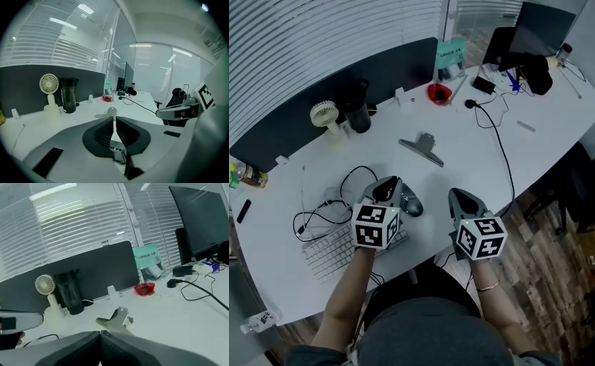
Q1. Measure the straight-line distance from point (191,224) to point (164,317). Use inches. Number only.
A1. 19.3

Q2. Point (41,184) is how far from the camera, in inches? Number only.
A2. 18.3

Q3. Range to point (72,233), in inches? Number only.
A3. 20.9

Q4. Which is closer to the camera if you compare point (175,197) and point (164,317)?
A4. point (164,317)

Q5. How far is point (191,224) from me, looking through this camera, in inches? Number only.
A5. 19.1

Q6. From where this photo was taken, how far away is point (41,217), in inches? Number only.
A6. 19.1

